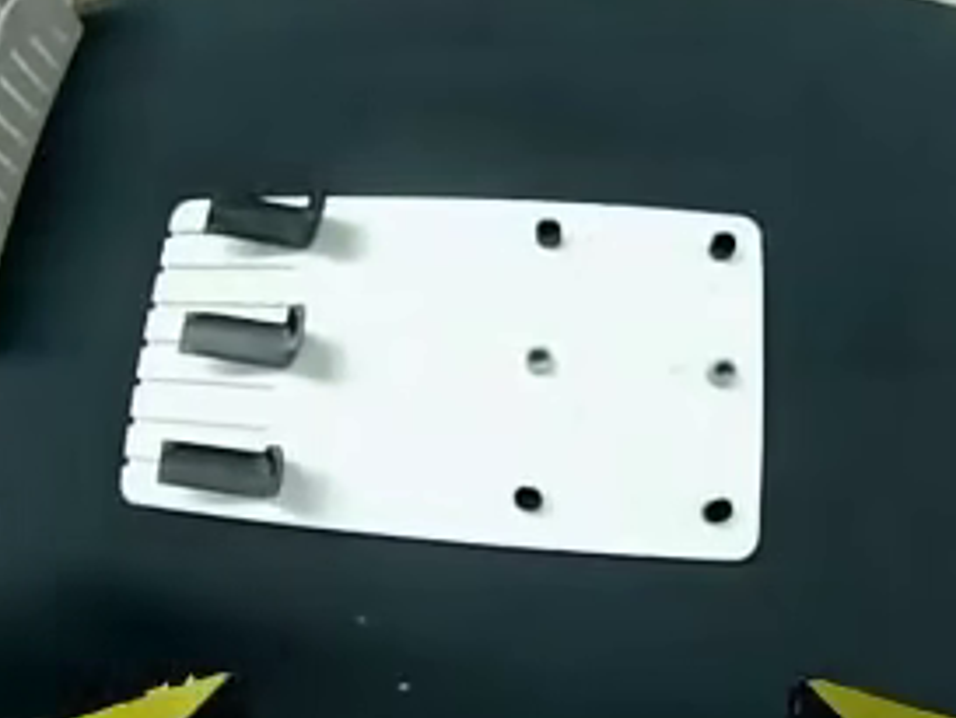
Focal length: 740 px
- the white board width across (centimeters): 15.7
